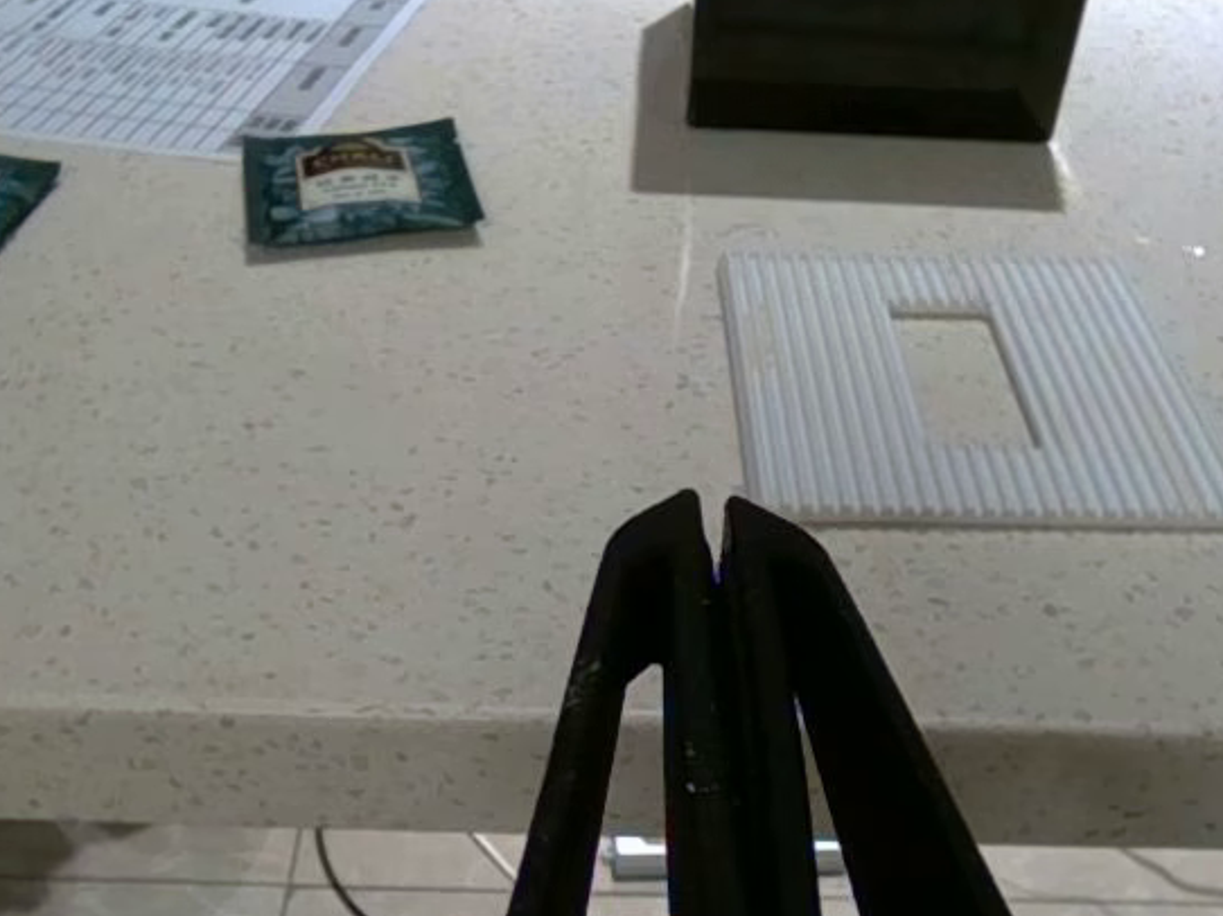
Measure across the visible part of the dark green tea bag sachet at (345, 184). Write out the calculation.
Physical size ~ 7.3 cm
Endpoints: (247, 194), (467, 173)
Size in the image = sqrt((467 - 247)**2 + (194 - 173)**2) = 221 px
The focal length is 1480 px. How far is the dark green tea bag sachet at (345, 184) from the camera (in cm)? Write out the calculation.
Distance from the camera = focal length * physical size / size in the image = 1480 * 7.3 / 221 = 48.9 cm
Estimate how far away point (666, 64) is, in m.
0.582
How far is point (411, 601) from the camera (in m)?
0.345
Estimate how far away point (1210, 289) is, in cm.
46.0
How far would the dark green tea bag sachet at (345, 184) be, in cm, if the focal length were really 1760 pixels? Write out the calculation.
Distance from the camera = focal length * physical size / size in the image = 1760 * 7.3 / 221 = 58.1 cm
